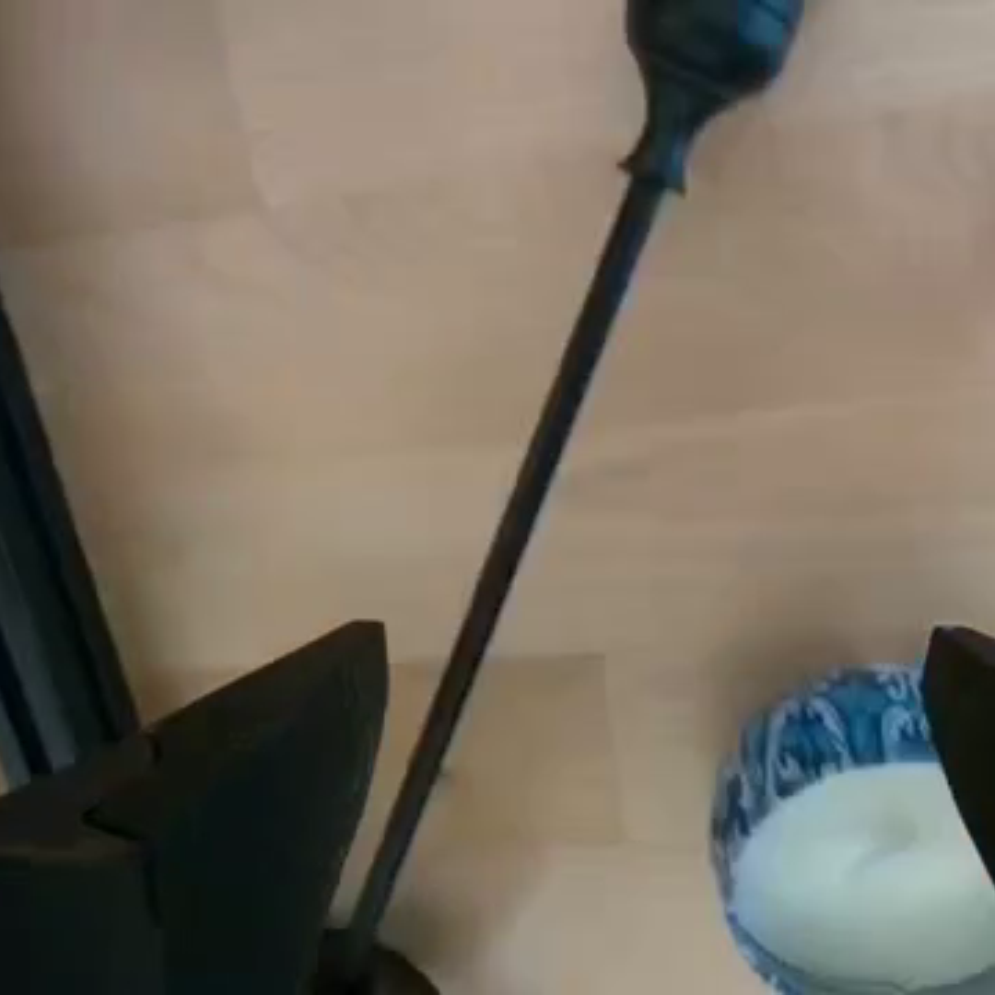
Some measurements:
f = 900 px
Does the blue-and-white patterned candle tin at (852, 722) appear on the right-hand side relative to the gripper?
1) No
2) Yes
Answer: 2) Yes
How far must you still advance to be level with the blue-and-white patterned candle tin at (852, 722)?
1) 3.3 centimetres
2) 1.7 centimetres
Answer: 1) 3.3 centimetres
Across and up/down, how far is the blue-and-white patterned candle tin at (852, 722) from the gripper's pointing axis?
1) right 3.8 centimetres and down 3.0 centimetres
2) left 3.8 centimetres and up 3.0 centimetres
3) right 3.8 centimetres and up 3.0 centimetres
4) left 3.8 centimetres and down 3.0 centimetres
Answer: 1) right 3.8 centimetres and down 3.0 centimetres
